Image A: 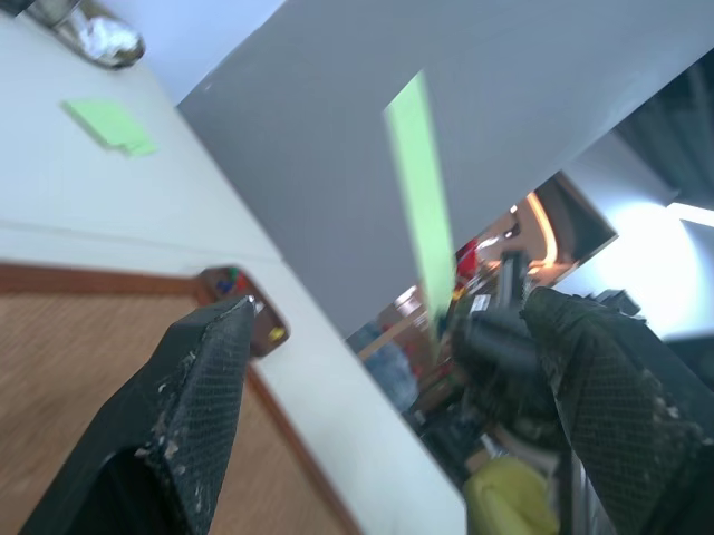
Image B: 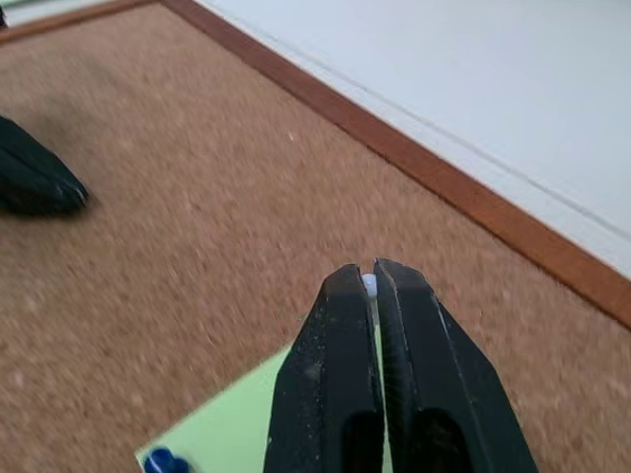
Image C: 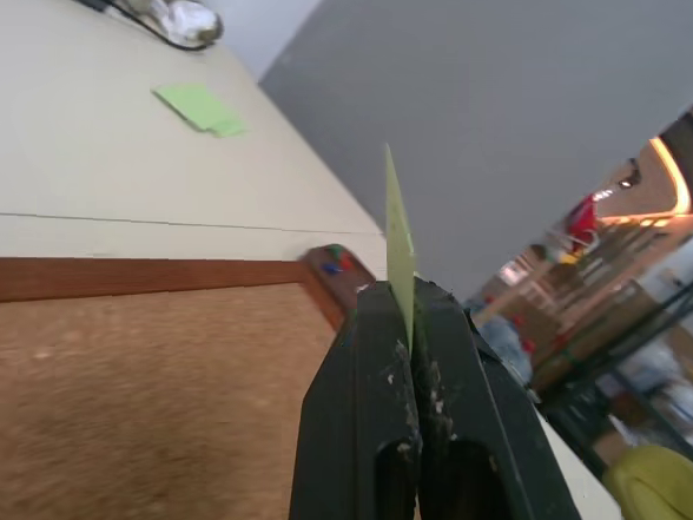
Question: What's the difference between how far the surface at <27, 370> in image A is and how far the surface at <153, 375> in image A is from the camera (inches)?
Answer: 4.3 inches

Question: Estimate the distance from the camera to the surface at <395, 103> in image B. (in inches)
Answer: 9.6 inches

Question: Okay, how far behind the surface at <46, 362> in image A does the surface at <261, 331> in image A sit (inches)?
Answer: 7.4 inches

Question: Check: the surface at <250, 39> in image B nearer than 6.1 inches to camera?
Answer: no

